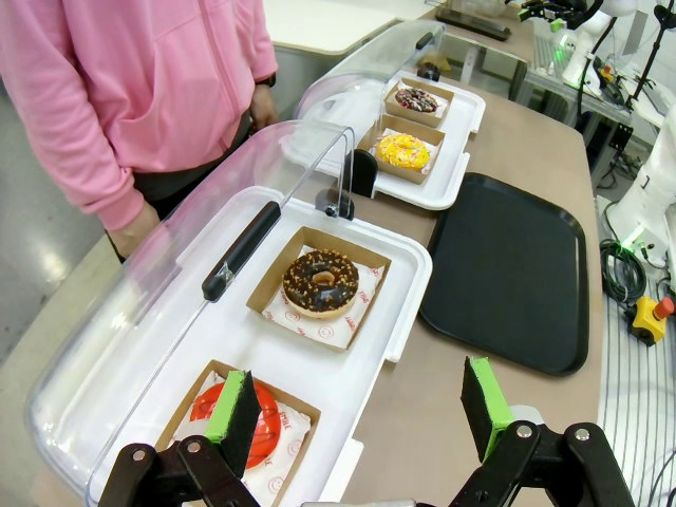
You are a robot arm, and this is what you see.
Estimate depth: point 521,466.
7.6 cm.
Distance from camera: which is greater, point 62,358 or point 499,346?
Point 499,346.
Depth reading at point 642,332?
61.5 cm.
